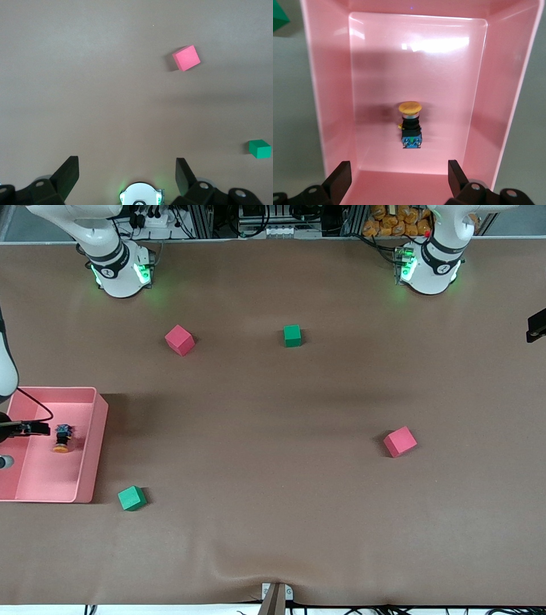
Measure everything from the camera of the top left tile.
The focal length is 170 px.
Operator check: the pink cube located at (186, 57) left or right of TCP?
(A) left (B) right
B

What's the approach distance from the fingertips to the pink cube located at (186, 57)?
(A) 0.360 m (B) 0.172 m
A

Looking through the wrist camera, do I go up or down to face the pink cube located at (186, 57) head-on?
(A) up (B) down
A

